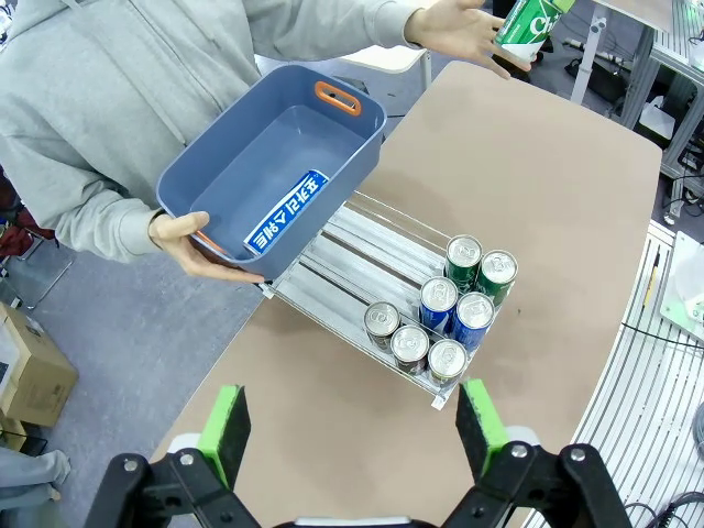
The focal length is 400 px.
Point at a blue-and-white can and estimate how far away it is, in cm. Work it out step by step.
Position in the image: (475, 310)
Edge pixels: (455, 312), (488, 329)
Size in pixels = √((488 − 455)² + (329 − 312)²) = 37 px
Physical size ≈ 4.9 cm
Distance = focal length × physical size ÷ size in pixels = 400 × 4.9 ÷ 37 = 53.0 cm
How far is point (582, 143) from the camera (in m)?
0.758
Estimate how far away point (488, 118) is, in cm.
82.2
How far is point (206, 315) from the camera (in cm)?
174.3
